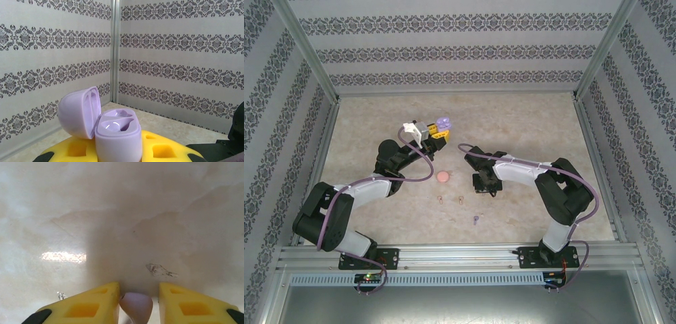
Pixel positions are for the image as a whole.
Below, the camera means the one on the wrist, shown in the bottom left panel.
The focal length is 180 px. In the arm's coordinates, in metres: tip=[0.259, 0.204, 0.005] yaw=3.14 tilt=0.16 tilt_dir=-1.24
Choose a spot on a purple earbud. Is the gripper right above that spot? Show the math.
Purple earbud: pixel (136, 308)
Going straight down, the gripper lands at: (139, 290)
Error right in the picture: about -0.001 m
Error up in the picture: about -0.002 m
Picture right, in the arm's axes = (cos(yaw), sin(yaw)) = (cos(3.14), sin(3.14)) = (-1.000, 0.002)
Picture up, in the arm's axes = (-sin(yaw), cos(yaw)) = (-0.002, -1.000)
Move = error right * picture right + error up * picture up = -0.001 * (-1.000, 0.002) + (-0.002) * (-0.002, -1.000) = (0.001, 0.002) m
Goal = tip + move = (0.259, 0.204) + (0.001, 0.002) = (0.260, 0.206) m
Distance to move = sqrt(0.001^2 + 0.002^2) = 0.002 m
Lined up (within 0.02 m)? 0.002 < 0.02, so yes
